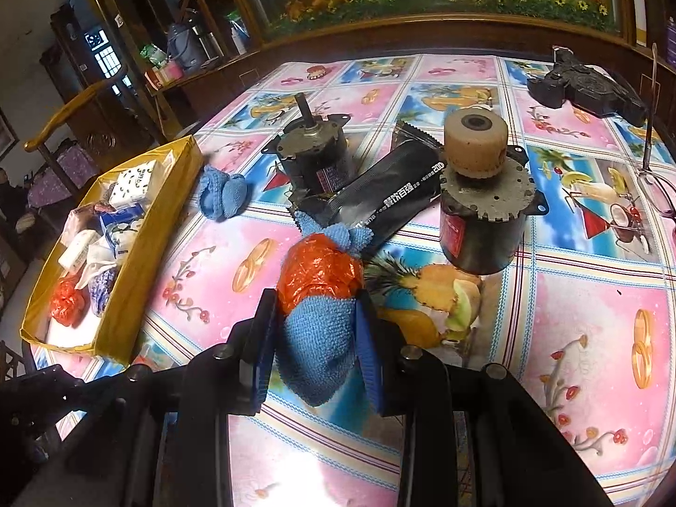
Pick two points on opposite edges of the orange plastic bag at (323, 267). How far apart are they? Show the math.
Real span: about 3.2 cm
Opposite edges: (278, 280), (356, 259)
Apparent span = sqrt((356 - 278)^2 + (280 - 259)^2) = 81 px
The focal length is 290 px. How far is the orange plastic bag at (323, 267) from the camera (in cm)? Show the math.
Distance from the camera = focal length * real span / apparent span = 290 * 3.2 / 81 = 11.5 cm
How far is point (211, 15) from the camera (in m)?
1.257
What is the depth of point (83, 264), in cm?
28.0
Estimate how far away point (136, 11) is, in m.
1.441
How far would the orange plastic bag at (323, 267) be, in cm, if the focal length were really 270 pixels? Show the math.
Distance from the camera = focal length * real span / apparent span = 270 * 3.2 / 81 = 10.7 cm
